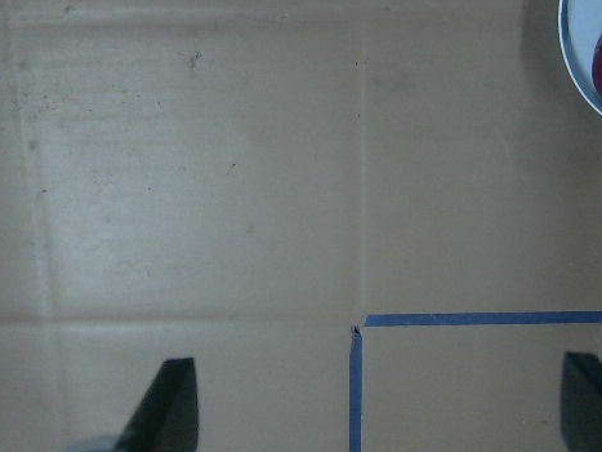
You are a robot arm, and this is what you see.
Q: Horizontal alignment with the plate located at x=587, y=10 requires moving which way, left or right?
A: Right!
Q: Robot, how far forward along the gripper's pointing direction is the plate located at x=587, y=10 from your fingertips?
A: 27.1 centimeters more.
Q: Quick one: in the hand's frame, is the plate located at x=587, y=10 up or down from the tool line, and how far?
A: It's 13.4 centimeters up.
